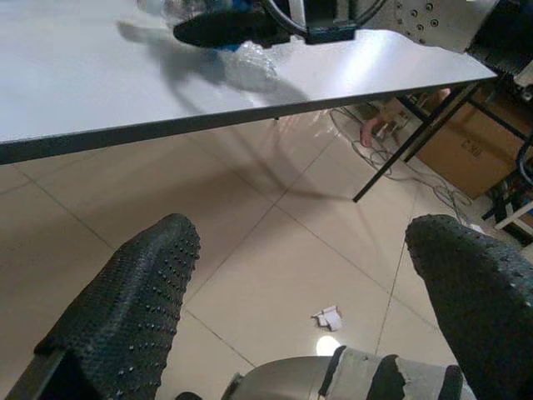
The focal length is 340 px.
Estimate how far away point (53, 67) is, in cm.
20.5
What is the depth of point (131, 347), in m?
0.06
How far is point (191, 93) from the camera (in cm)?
24.9
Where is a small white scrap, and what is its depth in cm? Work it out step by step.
Pixel: (328, 317)
Opposite edges: (323, 309), (334, 331)
Apparent size = sqrt((334 - 323)**2 + (331 - 309)**2) = 25 px
Actual size ~ 7.1 cm
Distance from the camera = focal length * actual size / apparent size = 340 * 7.1 / 25 = 96.6 cm
